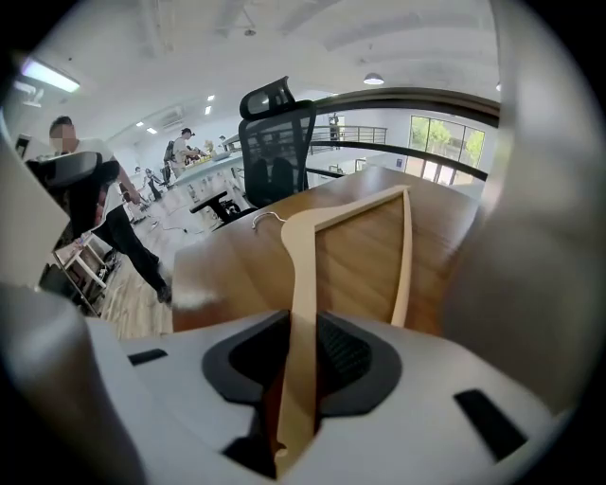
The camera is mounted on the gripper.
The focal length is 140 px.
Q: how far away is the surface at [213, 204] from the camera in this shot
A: It's 73.4 centimeters away.
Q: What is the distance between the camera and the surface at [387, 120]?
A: Close to 494.9 centimeters.
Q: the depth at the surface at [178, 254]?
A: About 20.3 centimeters.
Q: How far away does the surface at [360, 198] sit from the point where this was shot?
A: Estimated at 26.2 centimeters.
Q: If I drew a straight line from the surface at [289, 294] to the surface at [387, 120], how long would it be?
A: Looks like 845.1 centimeters.
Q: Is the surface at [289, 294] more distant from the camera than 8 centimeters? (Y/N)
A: Y
